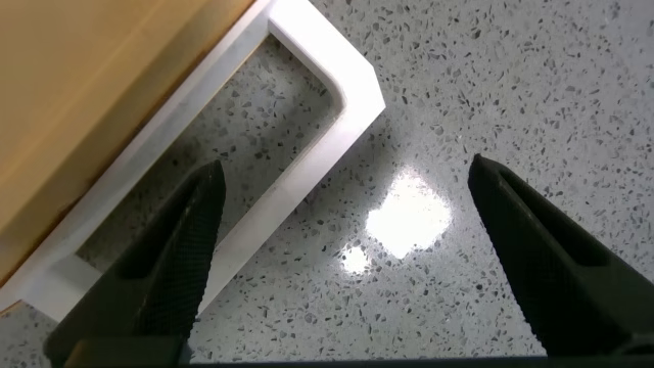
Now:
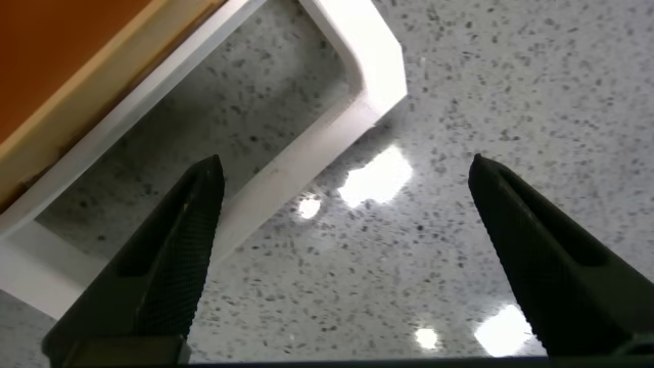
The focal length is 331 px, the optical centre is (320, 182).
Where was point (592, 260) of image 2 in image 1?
on the gripper
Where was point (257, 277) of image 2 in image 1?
[330, 347]
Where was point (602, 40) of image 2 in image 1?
[626, 96]
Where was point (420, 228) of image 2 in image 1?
[479, 287]
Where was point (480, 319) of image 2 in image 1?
out of view
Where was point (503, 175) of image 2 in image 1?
on the gripper
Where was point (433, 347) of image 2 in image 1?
out of view
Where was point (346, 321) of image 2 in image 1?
out of view
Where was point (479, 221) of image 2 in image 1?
hidden
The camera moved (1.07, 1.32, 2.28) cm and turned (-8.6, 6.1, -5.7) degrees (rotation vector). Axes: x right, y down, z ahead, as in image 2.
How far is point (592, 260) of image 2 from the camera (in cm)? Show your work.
Same point in image 1: it moves with the camera, so can't triangulate
Depth ≈ 7.7 cm
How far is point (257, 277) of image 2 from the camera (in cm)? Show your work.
Same point in image 1: (330, 347)
Lens distortion: small
With the camera's turn undone = (330, 347) rotated by (8.6, -6.1, 5.7) degrees = (282, 288)
Shift in x = 282 − 257 = 25 px
Pixels from centre = 282 − 320 = -38 px
Depth = (focal length × move right − pixels from centre × move ahead) / shift = (331 × 1.07 − (-38) × 2.28) / 25 = (354.17 − (-86.64)) / 25 = 440.81 / 25 = 17.6 cm
